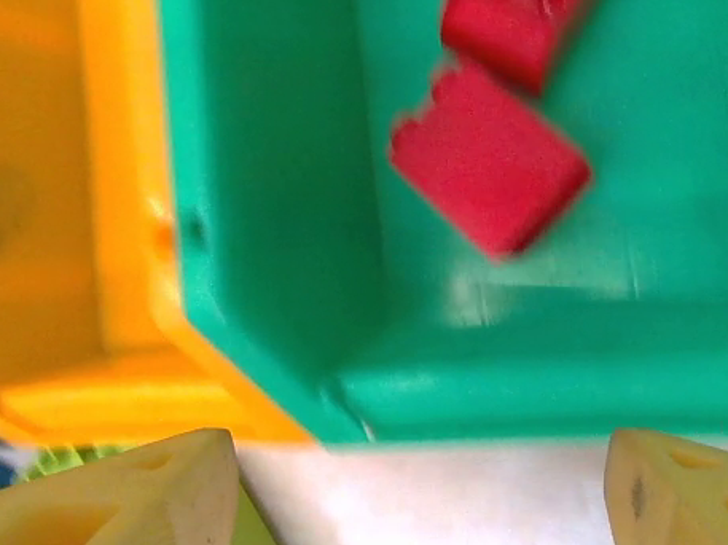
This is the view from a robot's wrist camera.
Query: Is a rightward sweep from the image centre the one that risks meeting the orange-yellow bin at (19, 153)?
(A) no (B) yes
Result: (A)
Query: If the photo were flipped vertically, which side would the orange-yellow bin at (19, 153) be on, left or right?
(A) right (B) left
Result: (B)
